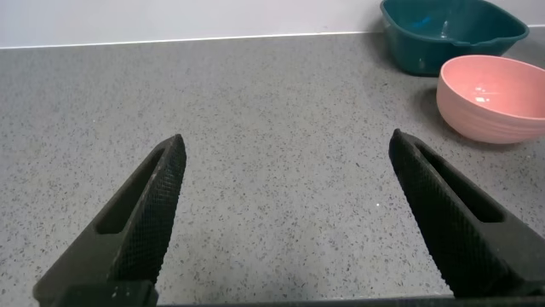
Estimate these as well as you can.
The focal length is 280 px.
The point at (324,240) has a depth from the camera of 27.6 cm.
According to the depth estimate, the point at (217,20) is 58.4 cm from the camera.
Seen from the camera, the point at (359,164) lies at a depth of 34.7 cm.
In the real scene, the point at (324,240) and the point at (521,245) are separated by 21.9 cm, point to point.
